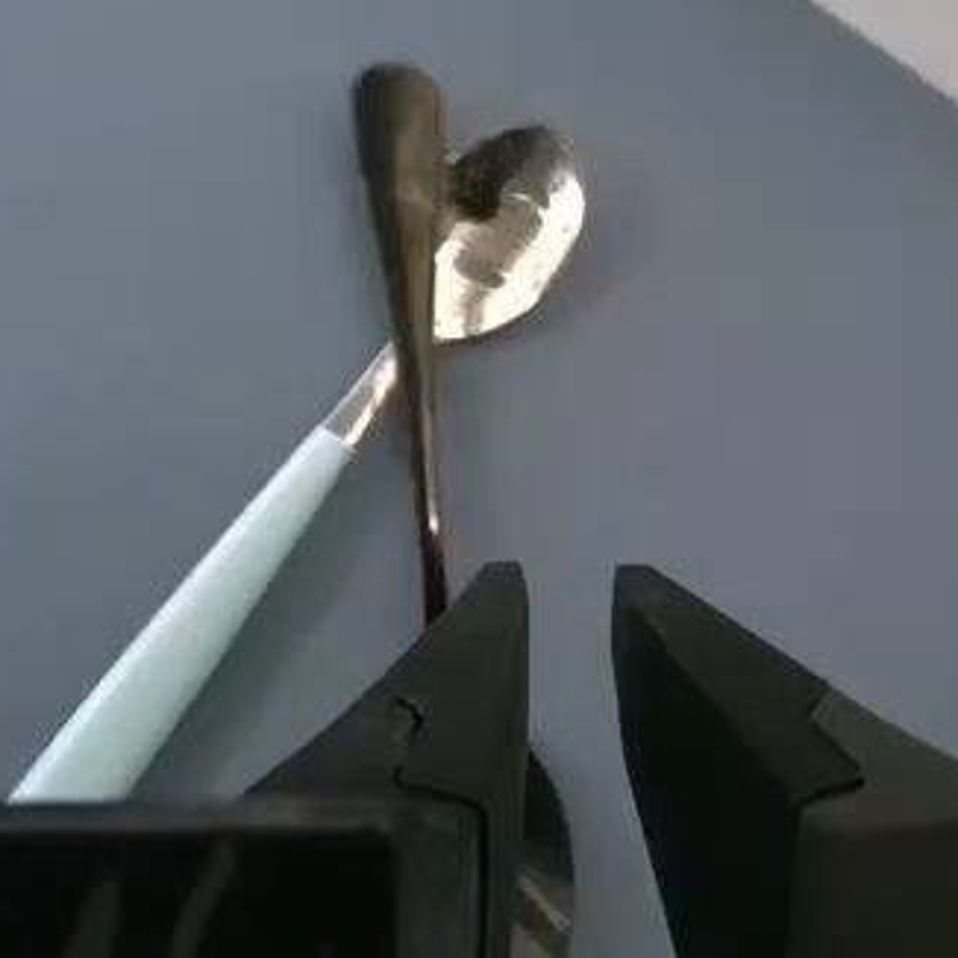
**distance left right from fingers to the dark-handled spoon at (x=412, y=342) in inches?**
left by 1.0 inches

**For the tool to point directly at the light-blue-handled spoon at (x=230, y=606), does it move up or down in the camera picture?**
down

**Moving forward 4.6 inches along where it's aimed, does the hand stay short of the dark-handled spoon at (x=412, y=342)? Write 1 for yes and 0 for no.**
0

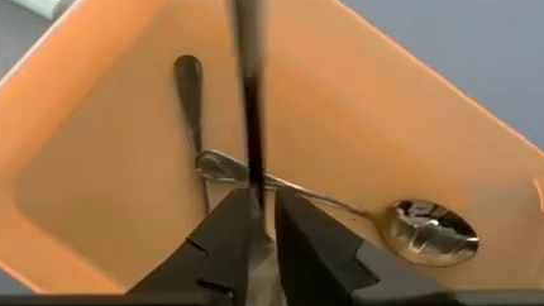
**distance left right from fingers to the dark spoon at (x=424, y=230) in inches?**
right by 3.9 inches

**For the tool to point directly at the dark spoon at (x=424, y=230), does it move up or down in the camera picture?**
down

**Moving forward 3 inches along where it's aimed, does the hand stay short of the dark spoon at (x=424, y=230)? Write 1 for yes and 0 for no.**
1

